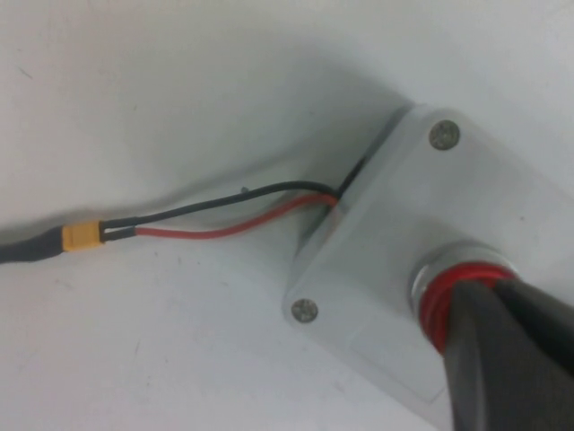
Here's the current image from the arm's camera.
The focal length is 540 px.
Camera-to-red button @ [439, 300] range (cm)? ~12.6cm
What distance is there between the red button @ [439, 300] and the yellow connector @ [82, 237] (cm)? ~14.8cm
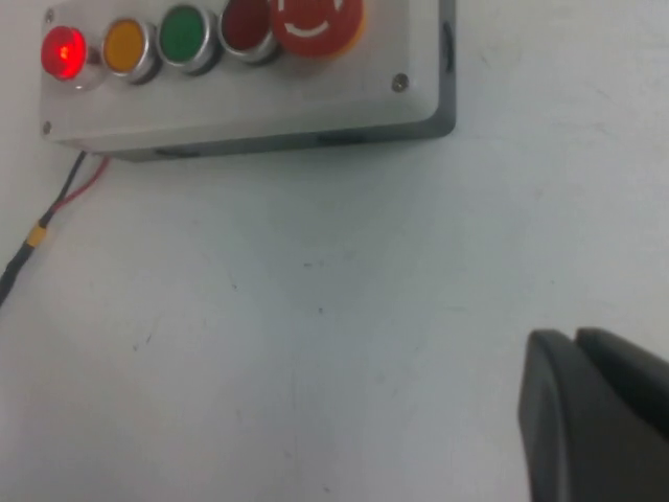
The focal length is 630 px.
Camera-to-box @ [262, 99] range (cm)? ~27.3cm
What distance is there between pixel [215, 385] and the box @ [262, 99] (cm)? ~16.8cm
